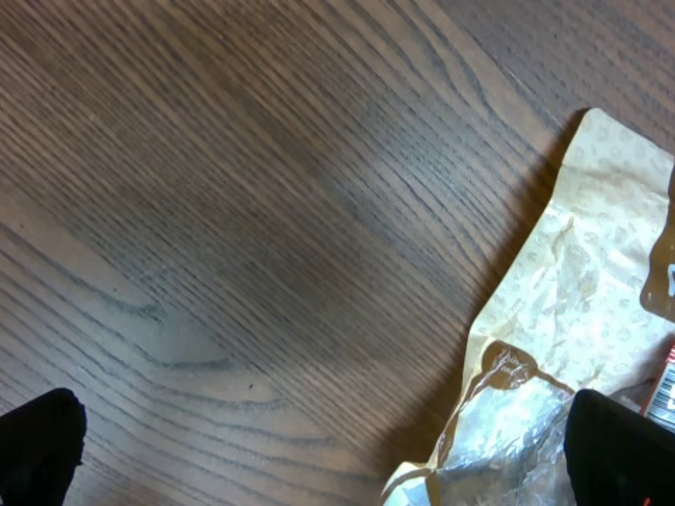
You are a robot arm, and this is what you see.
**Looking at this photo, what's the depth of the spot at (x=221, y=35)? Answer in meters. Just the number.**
0.168

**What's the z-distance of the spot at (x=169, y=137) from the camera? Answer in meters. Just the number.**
0.175

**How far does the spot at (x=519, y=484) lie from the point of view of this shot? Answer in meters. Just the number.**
0.206

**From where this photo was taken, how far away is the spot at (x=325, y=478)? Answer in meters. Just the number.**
0.215

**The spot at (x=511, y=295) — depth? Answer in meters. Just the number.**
0.189

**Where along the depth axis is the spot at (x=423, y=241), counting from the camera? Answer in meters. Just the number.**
0.191

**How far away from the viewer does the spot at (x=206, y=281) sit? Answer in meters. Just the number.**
0.189

